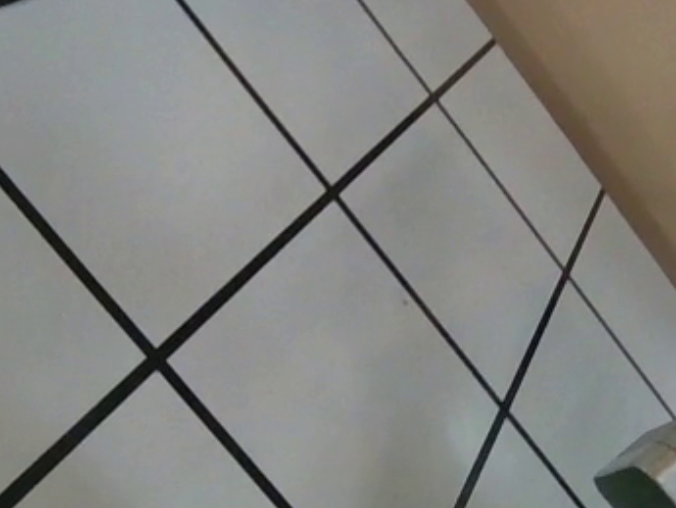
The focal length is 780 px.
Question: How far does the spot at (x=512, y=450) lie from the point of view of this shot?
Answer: 10.8 inches

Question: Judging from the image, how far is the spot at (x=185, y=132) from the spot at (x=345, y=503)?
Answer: 4.7 inches

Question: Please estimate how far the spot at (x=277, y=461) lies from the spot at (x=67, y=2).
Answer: 5.7 inches

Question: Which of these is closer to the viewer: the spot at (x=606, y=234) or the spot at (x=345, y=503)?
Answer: the spot at (x=345, y=503)

